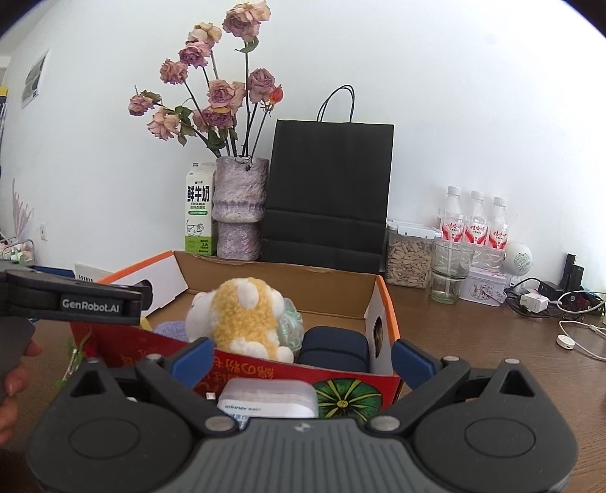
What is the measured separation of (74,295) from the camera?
111 mm

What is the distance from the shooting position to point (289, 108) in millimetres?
616

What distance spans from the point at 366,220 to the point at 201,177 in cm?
40.4

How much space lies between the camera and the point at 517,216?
0.550 meters

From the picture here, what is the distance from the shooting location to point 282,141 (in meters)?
0.555

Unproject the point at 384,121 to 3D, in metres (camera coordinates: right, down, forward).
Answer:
(0.189, -0.358, 0.577)

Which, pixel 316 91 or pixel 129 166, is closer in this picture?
pixel 316 91

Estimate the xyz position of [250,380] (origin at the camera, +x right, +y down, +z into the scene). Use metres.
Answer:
(-0.036, 0.072, 0.178)

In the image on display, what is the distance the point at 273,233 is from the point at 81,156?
38.50 inches

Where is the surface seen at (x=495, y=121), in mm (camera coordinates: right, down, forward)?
(475, -376, 500)

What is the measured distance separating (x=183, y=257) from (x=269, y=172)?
0.876ft

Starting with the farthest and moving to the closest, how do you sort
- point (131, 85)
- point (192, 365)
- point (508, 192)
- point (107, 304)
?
point (131, 85), point (508, 192), point (107, 304), point (192, 365)

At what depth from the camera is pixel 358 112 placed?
58.3 cm

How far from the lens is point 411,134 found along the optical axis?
56.9cm

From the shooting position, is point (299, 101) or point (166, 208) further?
point (166, 208)

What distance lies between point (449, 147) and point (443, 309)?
38.6 centimetres

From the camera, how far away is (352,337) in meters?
0.301

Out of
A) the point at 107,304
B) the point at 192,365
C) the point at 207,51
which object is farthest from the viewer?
the point at 207,51

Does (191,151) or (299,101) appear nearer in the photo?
(299,101)

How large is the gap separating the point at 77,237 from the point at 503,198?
1.542 metres

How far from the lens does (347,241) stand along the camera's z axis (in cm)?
56.6

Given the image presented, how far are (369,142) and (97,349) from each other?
1.809 ft

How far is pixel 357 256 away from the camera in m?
0.568
